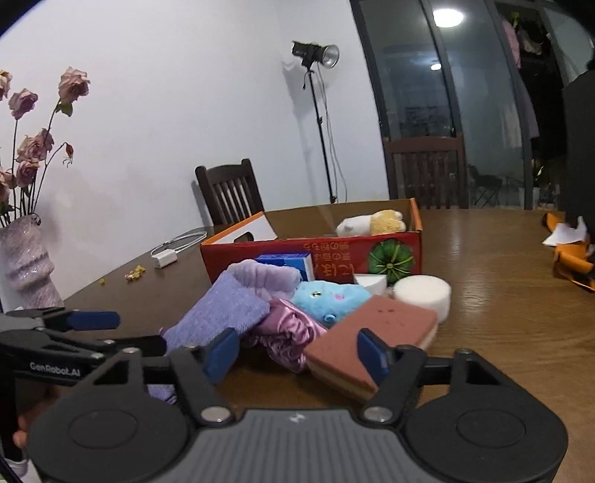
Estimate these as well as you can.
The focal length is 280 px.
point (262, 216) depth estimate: 23.6 inches
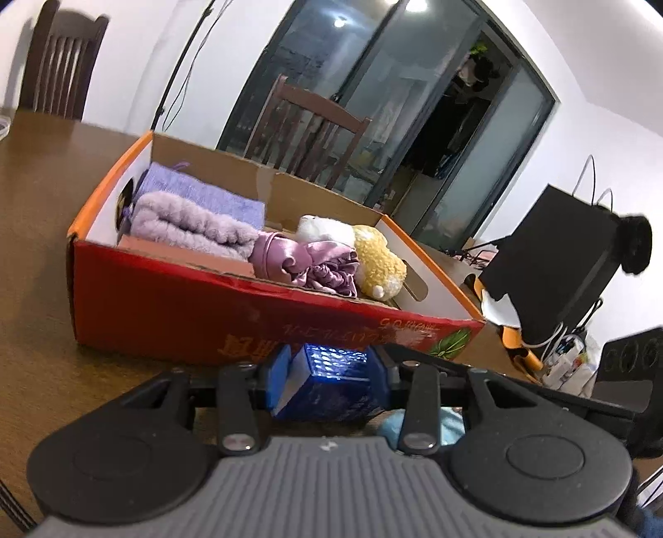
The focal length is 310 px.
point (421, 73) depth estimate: 68.9 inches
